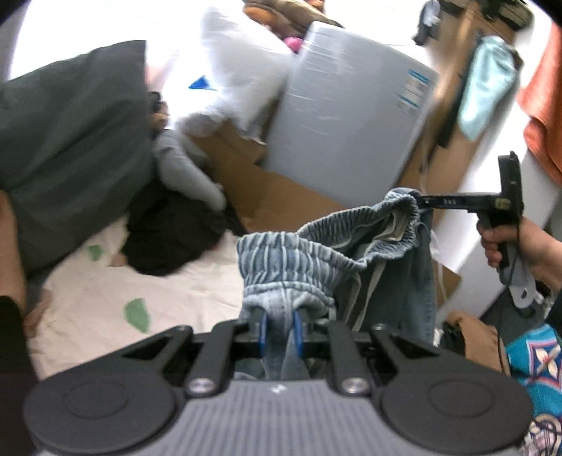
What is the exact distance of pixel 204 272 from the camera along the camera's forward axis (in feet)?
2.072

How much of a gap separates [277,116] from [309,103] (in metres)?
0.119

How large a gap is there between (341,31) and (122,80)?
68.3 centimetres

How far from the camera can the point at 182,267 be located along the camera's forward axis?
23.79 inches

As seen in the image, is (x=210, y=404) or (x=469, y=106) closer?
(x=210, y=404)

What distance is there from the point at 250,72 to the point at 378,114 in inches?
16.71

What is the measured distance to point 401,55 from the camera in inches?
25.31

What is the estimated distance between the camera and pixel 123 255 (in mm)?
543

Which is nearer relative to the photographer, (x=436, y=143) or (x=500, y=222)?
(x=500, y=222)

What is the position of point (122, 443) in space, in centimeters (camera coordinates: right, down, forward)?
(-3.2, 4.2, 3.1)

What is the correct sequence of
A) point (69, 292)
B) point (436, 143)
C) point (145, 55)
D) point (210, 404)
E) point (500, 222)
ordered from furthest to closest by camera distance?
point (436, 143), point (145, 55), point (69, 292), point (500, 222), point (210, 404)

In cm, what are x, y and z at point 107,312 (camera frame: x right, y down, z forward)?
(-34.5, 16.1, 41.7)

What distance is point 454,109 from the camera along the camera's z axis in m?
0.822

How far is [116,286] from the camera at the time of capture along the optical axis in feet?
1.552

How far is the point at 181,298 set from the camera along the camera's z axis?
51.9 cm

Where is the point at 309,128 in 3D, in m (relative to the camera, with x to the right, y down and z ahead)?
(0.095, -0.328, 0.818)

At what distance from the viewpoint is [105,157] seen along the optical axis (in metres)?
0.503

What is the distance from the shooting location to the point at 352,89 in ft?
2.394

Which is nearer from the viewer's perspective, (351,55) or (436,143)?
(351,55)

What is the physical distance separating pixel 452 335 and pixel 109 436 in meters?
0.891

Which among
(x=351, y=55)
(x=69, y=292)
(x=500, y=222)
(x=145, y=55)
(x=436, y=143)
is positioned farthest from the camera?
(x=436, y=143)

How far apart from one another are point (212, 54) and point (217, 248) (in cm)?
65.2

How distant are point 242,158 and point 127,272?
0.540 metres
